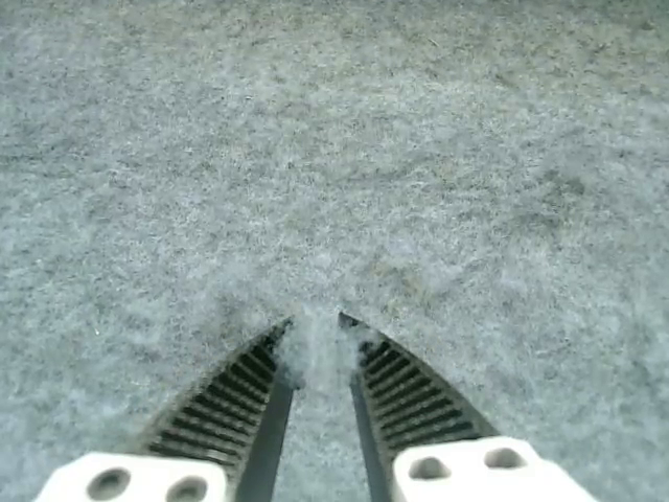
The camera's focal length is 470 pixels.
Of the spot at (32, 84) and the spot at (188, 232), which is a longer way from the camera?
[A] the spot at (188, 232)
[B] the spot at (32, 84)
[B]

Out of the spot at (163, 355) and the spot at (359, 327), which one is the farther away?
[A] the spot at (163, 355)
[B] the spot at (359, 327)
[A]

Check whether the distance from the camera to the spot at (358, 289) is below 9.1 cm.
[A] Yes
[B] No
[B]

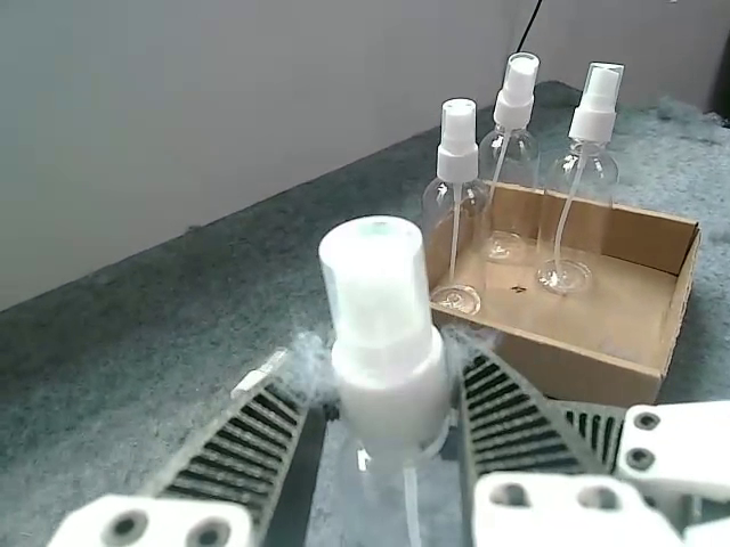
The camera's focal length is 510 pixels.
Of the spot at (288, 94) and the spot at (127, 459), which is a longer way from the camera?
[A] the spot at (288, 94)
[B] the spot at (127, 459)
[A]

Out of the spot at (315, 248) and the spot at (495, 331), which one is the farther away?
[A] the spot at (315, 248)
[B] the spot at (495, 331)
[A]

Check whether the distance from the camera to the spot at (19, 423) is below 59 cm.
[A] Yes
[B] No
[A]

